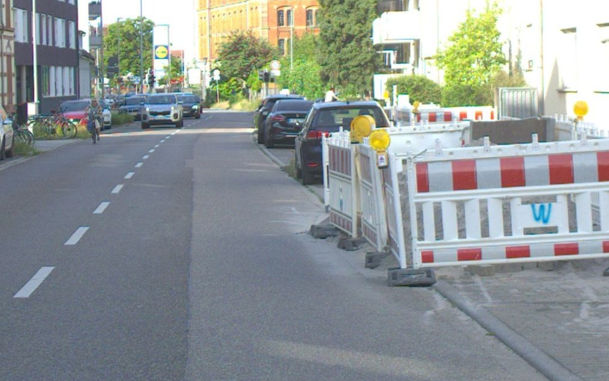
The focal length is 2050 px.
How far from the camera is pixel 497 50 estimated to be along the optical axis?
58.3m

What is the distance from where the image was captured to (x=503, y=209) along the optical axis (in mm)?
20280

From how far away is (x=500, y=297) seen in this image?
1586 cm

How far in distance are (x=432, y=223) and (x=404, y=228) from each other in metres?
1.66

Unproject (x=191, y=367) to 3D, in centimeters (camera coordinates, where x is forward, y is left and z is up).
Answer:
(1188, 65, -102)

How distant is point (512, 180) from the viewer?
17.2 metres

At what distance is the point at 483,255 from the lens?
17286mm

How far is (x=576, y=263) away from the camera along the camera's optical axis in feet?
58.5

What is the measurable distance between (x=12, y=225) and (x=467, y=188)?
902cm

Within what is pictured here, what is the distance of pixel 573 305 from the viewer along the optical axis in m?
15.0

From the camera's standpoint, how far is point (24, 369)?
11665 millimetres

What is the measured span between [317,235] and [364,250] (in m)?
2.33

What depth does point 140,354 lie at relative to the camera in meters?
12.3

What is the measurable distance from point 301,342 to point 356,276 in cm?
487

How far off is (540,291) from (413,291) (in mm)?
1106

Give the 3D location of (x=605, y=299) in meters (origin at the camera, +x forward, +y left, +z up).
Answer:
(15.55, -2.25, -0.80)

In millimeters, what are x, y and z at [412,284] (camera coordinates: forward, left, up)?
(17145, -891, -771)
